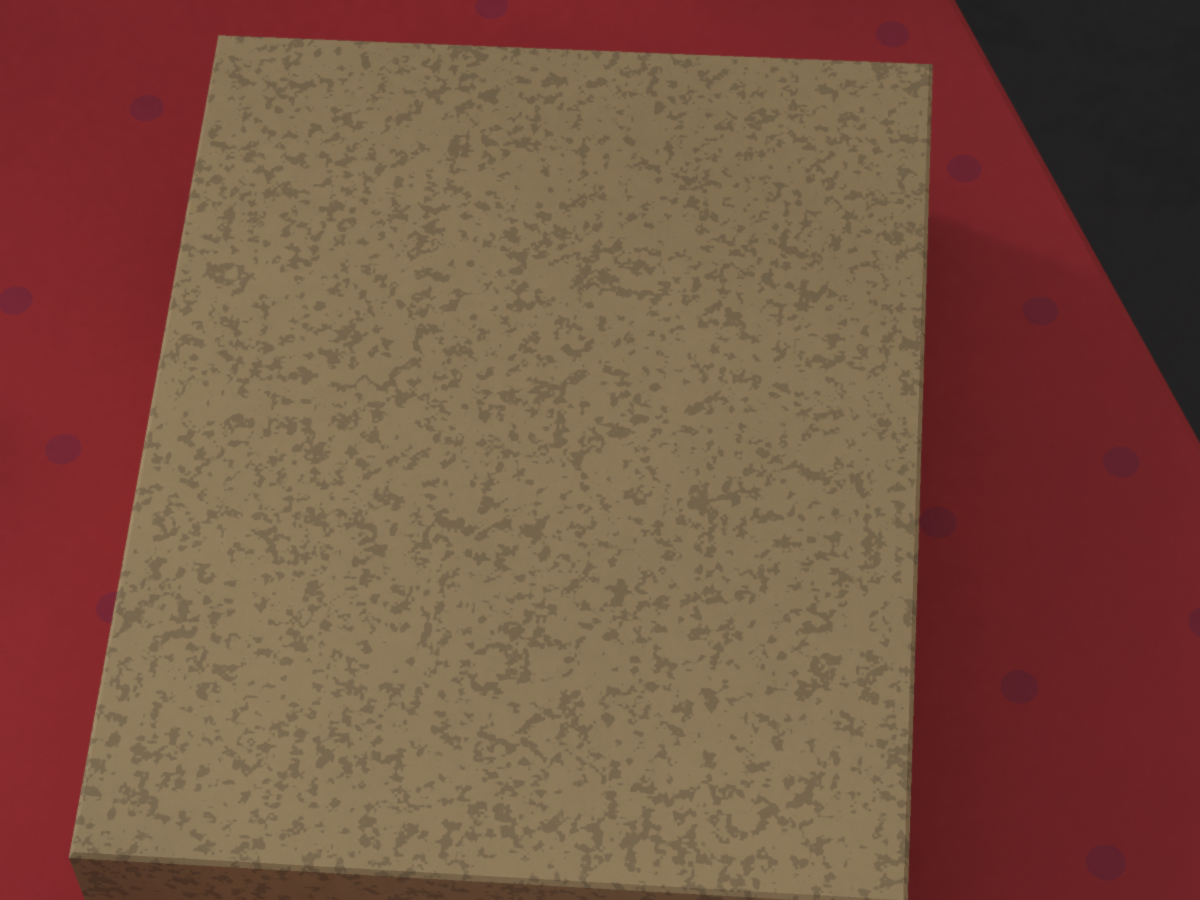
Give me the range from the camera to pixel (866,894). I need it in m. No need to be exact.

0.57 metres

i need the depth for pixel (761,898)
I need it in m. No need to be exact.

0.57 metres

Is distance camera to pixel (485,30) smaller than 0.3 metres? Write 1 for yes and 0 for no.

0

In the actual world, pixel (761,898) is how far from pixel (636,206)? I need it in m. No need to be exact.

0.15 metres

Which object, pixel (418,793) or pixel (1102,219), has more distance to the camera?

pixel (1102,219)

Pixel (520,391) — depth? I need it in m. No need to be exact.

0.63 metres

